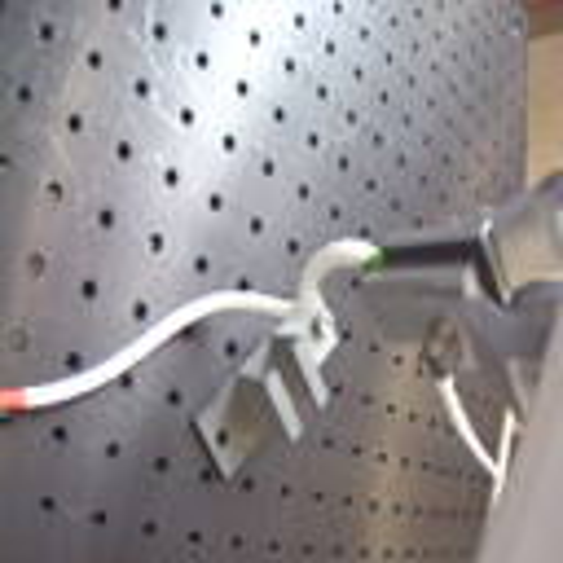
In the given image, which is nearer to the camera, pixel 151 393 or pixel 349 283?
pixel 151 393

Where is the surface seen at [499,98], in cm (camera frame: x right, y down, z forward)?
(19.8, -13.0, 38.5)

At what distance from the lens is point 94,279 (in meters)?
0.185

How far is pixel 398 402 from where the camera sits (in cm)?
29.5

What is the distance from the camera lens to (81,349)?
181 millimetres

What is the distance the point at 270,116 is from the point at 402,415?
16.9 centimetres

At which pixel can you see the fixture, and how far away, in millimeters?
[270, 384], 204 millimeters

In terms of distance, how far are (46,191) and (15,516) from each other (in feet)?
0.357

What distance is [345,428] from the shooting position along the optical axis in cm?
26.7

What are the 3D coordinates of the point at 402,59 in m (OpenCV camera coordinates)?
(0.082, -0.119, 0.302)

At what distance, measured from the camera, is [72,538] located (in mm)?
176

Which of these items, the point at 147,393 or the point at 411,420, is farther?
the point at 411,420

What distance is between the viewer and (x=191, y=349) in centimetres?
21.1

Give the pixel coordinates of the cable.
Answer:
(156,336)

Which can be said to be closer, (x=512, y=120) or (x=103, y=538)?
(x=103, y=538)

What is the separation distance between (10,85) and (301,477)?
0.206 metres

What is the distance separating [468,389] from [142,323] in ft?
0.851

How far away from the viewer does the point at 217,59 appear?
0.220 meters

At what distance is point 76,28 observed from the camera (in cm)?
17.8
